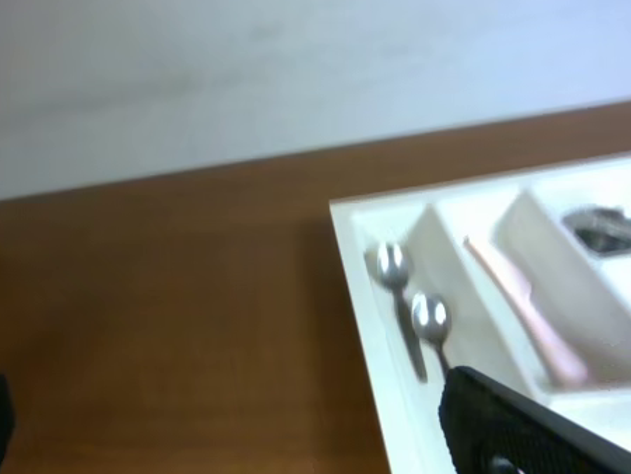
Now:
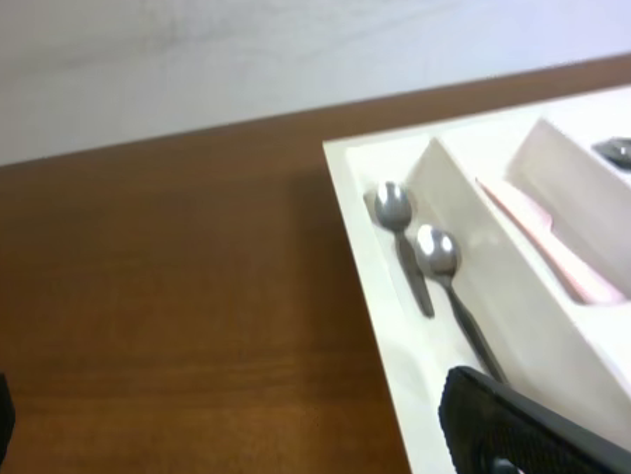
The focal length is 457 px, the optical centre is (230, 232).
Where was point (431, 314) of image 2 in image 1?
[424, 378]
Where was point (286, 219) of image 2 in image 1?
[296, 271]
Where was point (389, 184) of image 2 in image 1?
[388, 246]
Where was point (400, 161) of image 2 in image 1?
[398, 223]
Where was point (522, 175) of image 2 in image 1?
[507, 239]
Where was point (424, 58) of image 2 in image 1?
[423, 103]
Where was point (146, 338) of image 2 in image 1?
[175, 390]
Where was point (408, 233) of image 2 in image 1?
[406, 294]
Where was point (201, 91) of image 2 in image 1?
[212, 131]
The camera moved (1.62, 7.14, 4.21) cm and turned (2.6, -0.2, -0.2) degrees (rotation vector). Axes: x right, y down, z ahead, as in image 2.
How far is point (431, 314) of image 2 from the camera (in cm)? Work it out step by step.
Match in image 1: (424, 378)
Lens distortion: small
With the camera's turn undone = (424, 378) rotated by (-2.6, 0.2, 0.2) degrees = (428, 402)
Shift in y = 402 - 314 = 88 px
Pixels from centre = 402 - 232 = 170 px
Depth = (focal length * move down - pixels from centre * move ahead) / shift = (457 * 7.14 - 170 * 4.21) / 88 = (3262.98 - 715.7) / 88 = 2547.28 / 88 = 28.9 cm
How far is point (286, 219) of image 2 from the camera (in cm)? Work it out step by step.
Match in image 1: (296, 271)
Lens distortion: small
With the camera's turn undone = (296, 271) rotated by (-2.6, 0.2, 0.2) degrees = (298, 292)
Shift in y = 292 - 219 = 73 px
Pixels from centre = 292 - 232 = 60 px
Depth = (focal length * move down - pixels from centre * move ahead) / shift = (457 * 7.14 - 60 * 4.21) / 73 = (3262.98 - 252.6) / 73 = 3010.38 / 73 = 41.2 cm
